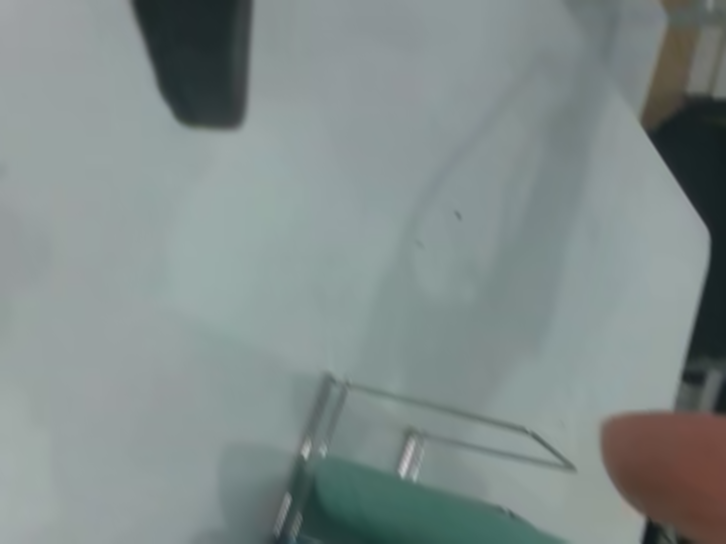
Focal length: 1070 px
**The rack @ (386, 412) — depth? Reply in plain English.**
In this image, the depth of the rack @ (386, 412) is roughly 55.6 centimetres.

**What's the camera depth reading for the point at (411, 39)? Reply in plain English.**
Along the camera's viewing axis, the point at (411, 39) is 53.4 centimetres out.

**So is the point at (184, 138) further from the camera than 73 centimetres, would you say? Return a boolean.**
false

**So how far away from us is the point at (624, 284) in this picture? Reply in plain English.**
The estimated depth of the point at (624, 284) from the camera is 80.4 centimetres.

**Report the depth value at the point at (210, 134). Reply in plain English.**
The estimated depth of the point at (210, 134) from the camera is 42.9 centimetres.

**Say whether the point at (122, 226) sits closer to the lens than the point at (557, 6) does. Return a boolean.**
true

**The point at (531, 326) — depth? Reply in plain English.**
The photo places the point at (531, 326) at a depth of 68.2 centimetres.

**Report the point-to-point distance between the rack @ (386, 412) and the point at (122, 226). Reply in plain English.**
The real-world distance between the rack @ (386, 412) and the point at (122, 226) is approximately 20.7 centimetres.

